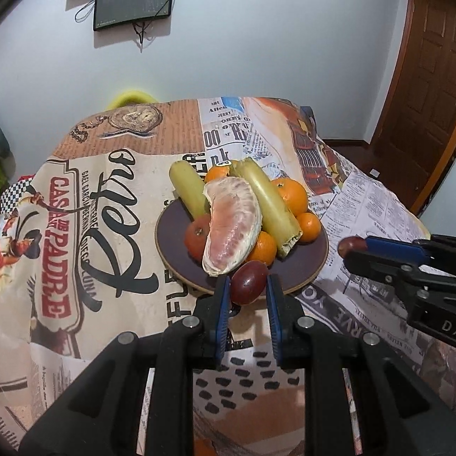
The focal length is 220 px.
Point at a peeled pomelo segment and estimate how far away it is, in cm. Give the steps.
Pixel: (236, 219)
Endpoints: (210, 226), (261, 226)
Apparent size = 261 − 210 = 51 px
Physical size ≈ 4.2 cm
Distance from the camera = focal length × physical size ÷ apparent size = 220 × 4.2 ÷ 51 = 18.1 cm
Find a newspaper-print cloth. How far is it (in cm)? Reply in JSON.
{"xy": [72, 272], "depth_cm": 17.7}
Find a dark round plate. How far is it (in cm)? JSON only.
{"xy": [304, 261], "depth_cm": 21.8}
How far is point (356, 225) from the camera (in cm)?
28.1
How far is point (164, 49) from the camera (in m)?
0.778
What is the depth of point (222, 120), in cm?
43.2
